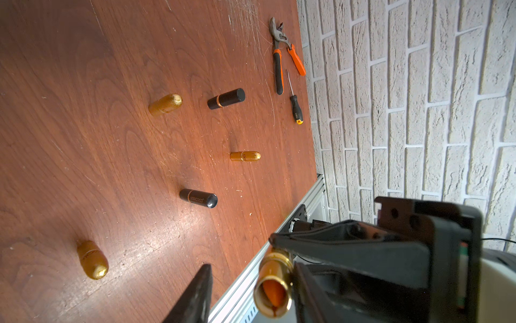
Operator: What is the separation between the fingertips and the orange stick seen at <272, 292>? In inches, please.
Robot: 0.5
